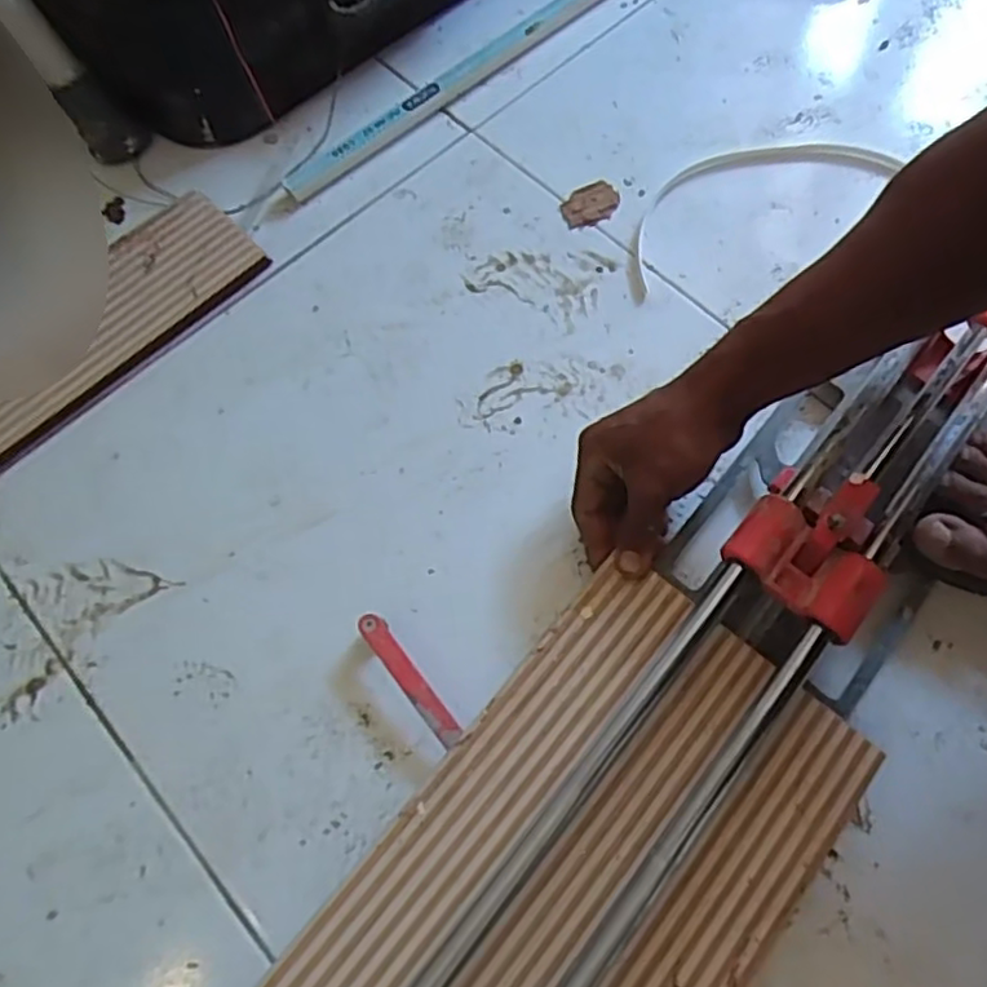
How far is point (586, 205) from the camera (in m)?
0.669
